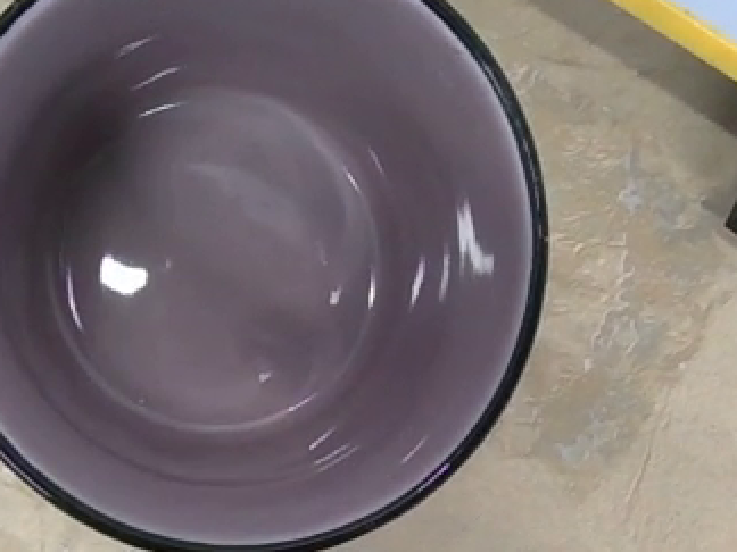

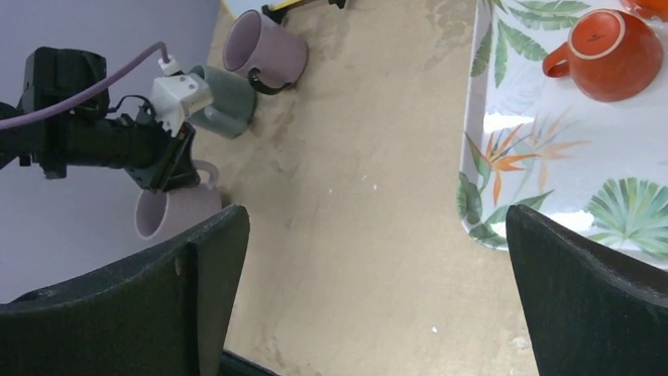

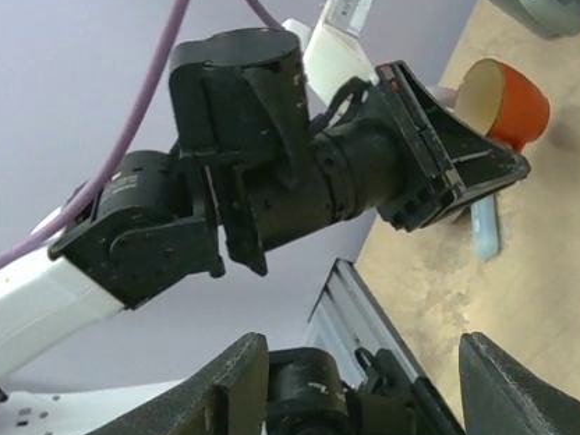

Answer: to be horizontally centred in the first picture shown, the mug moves right.
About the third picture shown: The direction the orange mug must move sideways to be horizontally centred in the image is left.
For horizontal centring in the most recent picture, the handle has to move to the left.
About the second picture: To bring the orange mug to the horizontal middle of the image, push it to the left.
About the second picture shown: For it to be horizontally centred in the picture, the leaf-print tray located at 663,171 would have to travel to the left.
